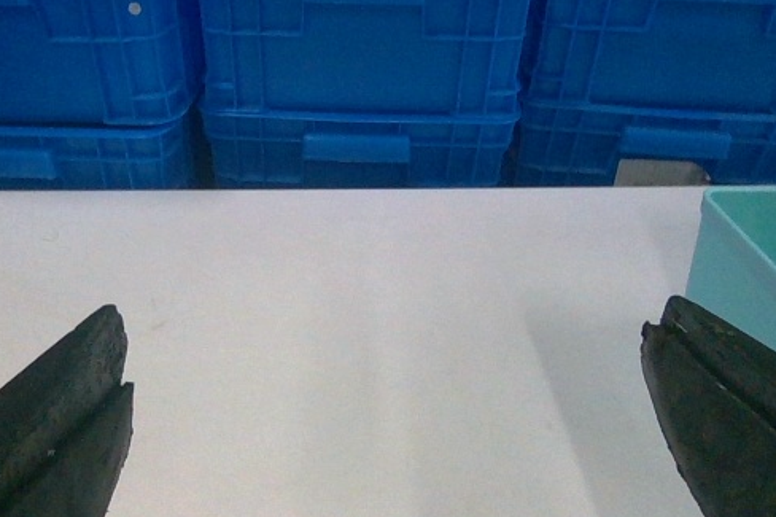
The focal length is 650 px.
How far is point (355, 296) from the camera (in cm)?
47.6
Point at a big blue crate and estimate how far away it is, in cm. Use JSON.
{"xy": [380, 26], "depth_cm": 57.5}
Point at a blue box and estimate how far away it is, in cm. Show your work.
Pixel: (261, 148)
Edges: (212, 147), (503, 156)
Size in the image = √((503 − 212)² + (156 − 147)²) = 291 px
Actual size ≈ 29.1 cm
Distance from the camera = focal length × actual size / size in the image = 650 × 29.1 / 291 = 65.0 cm
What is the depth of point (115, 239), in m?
0.533
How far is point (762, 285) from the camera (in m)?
0.343
